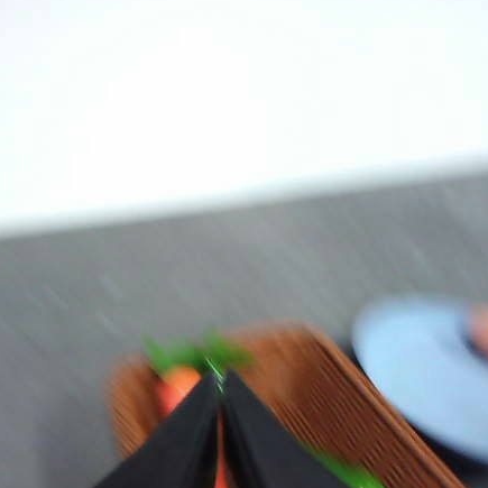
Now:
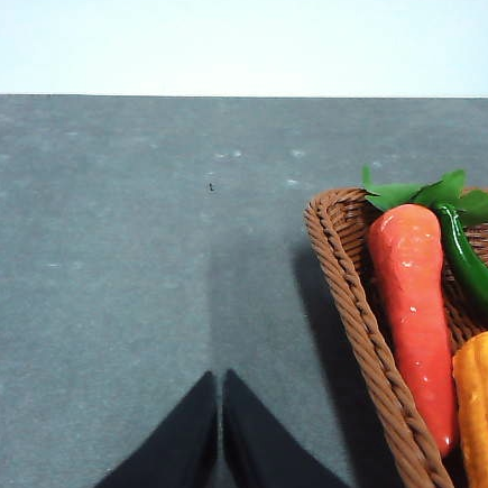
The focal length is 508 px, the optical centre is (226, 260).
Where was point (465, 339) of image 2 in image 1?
hidden
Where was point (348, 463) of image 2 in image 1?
out of view
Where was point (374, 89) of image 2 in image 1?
[176, 203]
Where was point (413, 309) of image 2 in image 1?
hidden
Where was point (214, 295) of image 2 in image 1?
[41, 466]
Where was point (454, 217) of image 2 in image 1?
[217, 368]
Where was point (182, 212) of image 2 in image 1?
[7, 378]
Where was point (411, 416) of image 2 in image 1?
out of view
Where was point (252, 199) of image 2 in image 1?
[73, 348]
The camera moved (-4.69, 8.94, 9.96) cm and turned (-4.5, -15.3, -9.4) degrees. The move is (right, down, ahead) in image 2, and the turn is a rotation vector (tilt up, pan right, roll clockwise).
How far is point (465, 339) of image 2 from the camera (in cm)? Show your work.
Match in image 1: hidden, so can't triangulate
Depth ≈ 29.4 cm
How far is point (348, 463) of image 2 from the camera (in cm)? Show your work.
Match in image 1: out of view, so can't triangulate
Depth ≈ 23.9 cm
